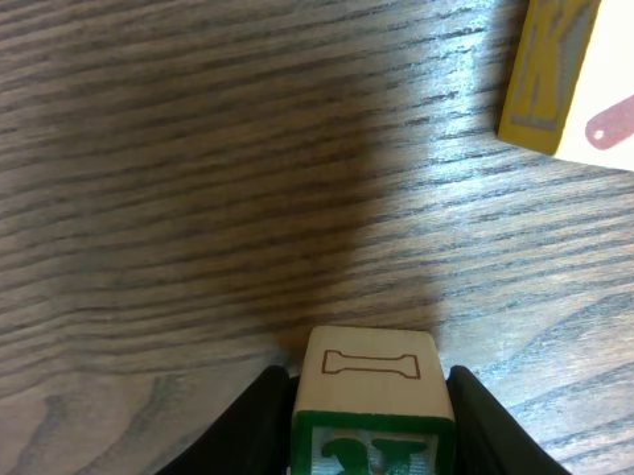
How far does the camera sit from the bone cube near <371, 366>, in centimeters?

8.7 centimeters

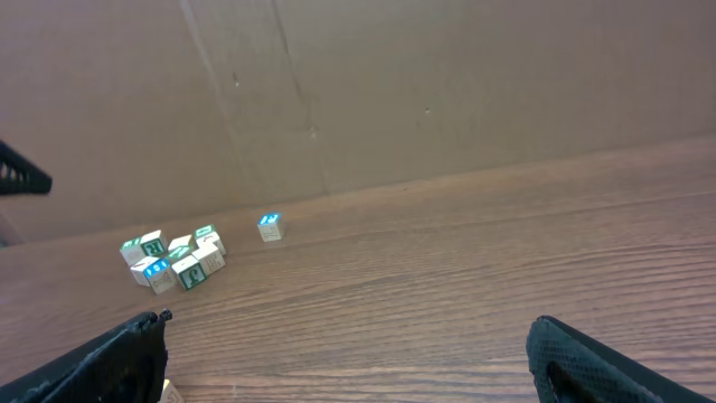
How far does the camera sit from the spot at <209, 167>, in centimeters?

67.3 centimeters

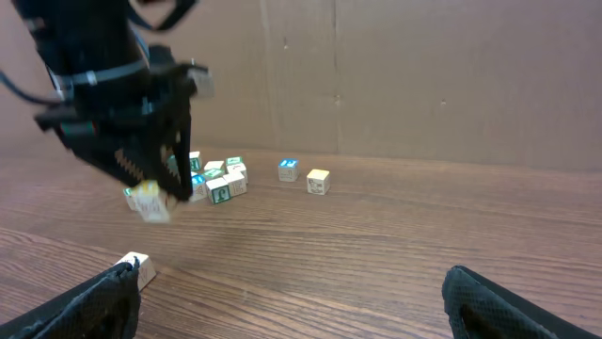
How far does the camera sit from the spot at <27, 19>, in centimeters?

17.5 centimeters

